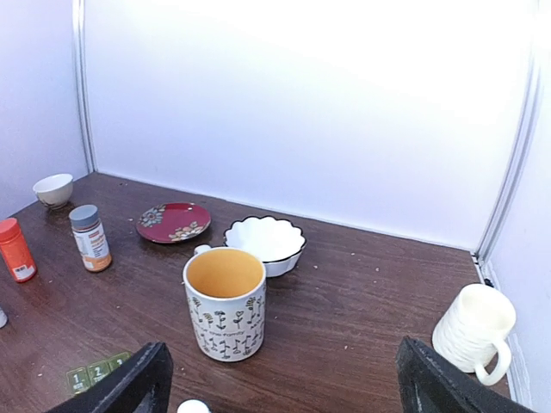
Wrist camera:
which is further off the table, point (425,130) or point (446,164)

point (425,130)

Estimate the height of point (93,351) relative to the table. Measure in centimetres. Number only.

0.0

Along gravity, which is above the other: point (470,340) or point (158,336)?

point (470,340)

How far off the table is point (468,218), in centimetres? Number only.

6.5

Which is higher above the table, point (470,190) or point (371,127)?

point (371,127)

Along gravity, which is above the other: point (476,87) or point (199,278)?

point (476,87)

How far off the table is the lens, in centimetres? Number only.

32.3

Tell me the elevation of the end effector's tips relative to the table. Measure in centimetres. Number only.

23.3

